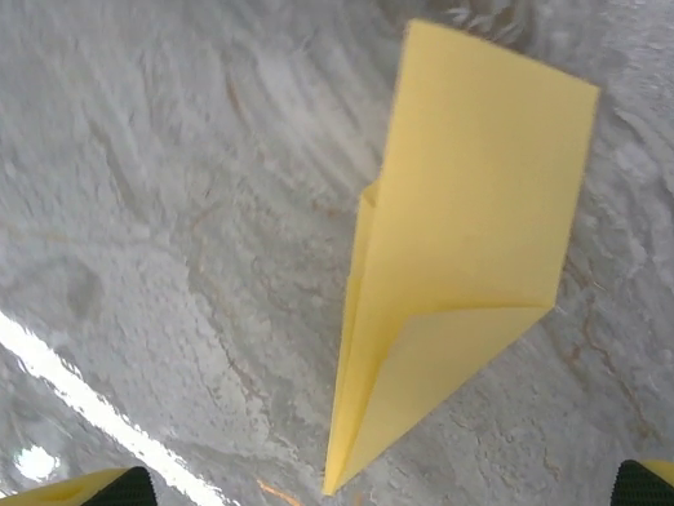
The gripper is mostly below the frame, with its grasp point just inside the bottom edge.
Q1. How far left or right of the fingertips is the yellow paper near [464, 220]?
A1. Just about 34 mm to the right.

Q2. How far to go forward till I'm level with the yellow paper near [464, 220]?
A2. 130 mm or so.

